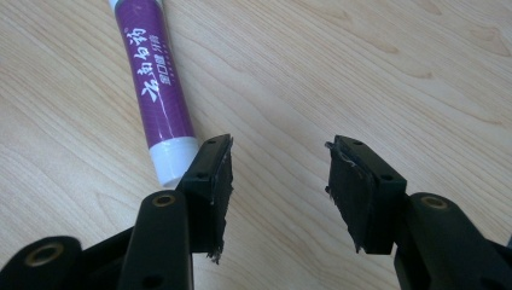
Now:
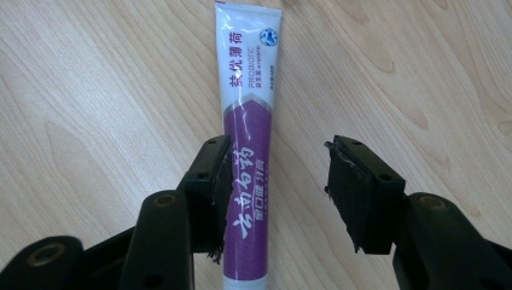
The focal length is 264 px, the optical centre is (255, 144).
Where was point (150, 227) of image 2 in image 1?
on the gripper
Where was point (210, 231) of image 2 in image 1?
on the gripper
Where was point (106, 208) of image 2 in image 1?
[26, 140]
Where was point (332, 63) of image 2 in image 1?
out of view
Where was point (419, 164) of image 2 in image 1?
[321, 24]
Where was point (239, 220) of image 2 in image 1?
[146, 88]
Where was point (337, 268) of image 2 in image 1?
[281, 136]
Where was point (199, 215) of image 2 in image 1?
on the gripper
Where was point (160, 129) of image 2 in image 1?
[66, 57]
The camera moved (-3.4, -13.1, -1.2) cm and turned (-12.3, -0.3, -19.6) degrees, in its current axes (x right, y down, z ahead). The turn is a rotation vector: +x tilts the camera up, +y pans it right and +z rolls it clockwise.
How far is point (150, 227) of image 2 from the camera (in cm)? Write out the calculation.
Match in image 1: it moves with the camera, so can't triangulate
Depth by eye ≈ 6.0 cm
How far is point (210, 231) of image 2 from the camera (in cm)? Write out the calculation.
Match in image 1: it moves with the camera, so can't triangulate
Depth by eye ≈ 7.6 cm
